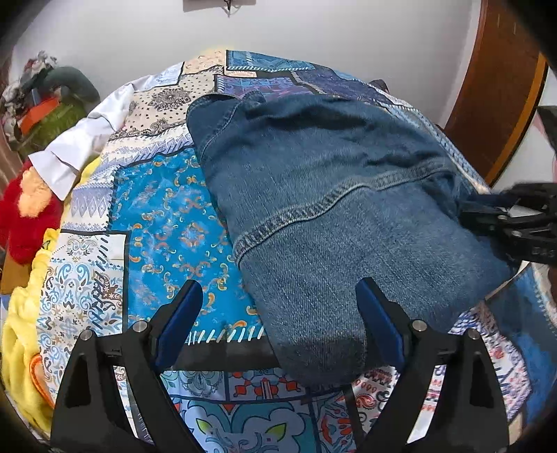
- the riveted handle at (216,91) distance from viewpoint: Not in view
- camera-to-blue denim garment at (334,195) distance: 0.146 meters
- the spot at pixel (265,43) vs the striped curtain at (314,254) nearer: No striped curtain visible
